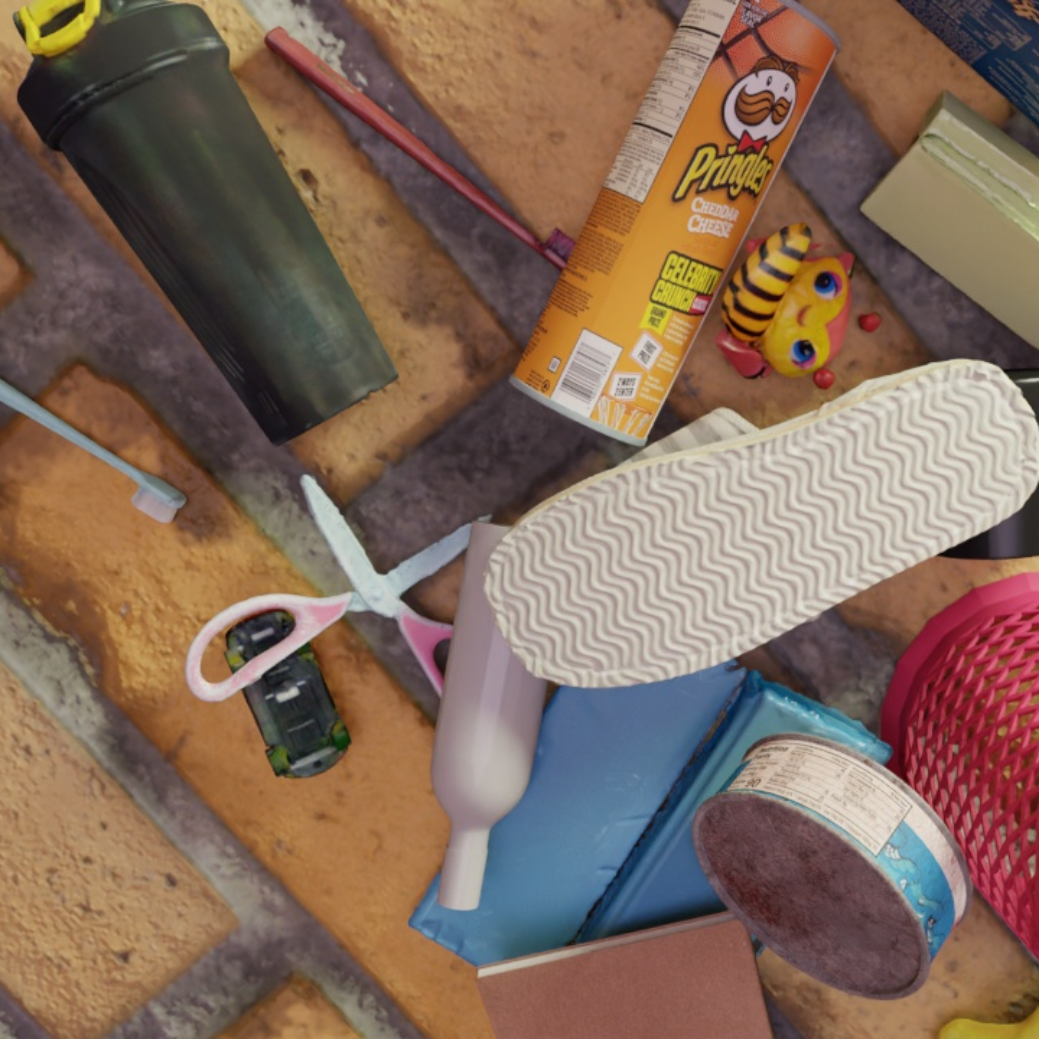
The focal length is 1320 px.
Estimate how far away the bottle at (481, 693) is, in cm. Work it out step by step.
Endpoints: (506, 526), (450, 908)
True span ≈ 19.8 cm
Apparent span = √((506 - 450)² + (908 - 526)²) = 386 px
Distance = focal length · true span / apparent span = 1320 · 19.8 / 386 = 67.7 cm
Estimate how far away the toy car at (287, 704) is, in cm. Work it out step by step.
Endpoints: (254, 615), (319, 773)
True span ≈ 8.9 cm
Apparent span = √((319 - 254)² + (773 - 615)²) = 171 px
Distance = focal length · true span / apparent span = 1320 · 8.9 / 171 = 68.7 cm
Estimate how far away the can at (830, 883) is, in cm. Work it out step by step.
Endpoints: (699, 805), (928, 975)
True span ≈ 13.5 cm
Apparent span = √((928 - 699)² + (975 - 805)²) = 285 px
Distance = focal length · true span / apparent span = 1320 · 13.5 / 285 = 62.5 cm
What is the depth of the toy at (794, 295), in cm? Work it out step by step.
Endpoints: (801, 223), (775, 372)
True span ≈ 7.6 cm
Apparent span = √((801 - 775)² + (372 - 223)²) = 151 px
Distance = focal length · true span / apparent span = 1320 · 7.6 / 151 = 66.4 cm
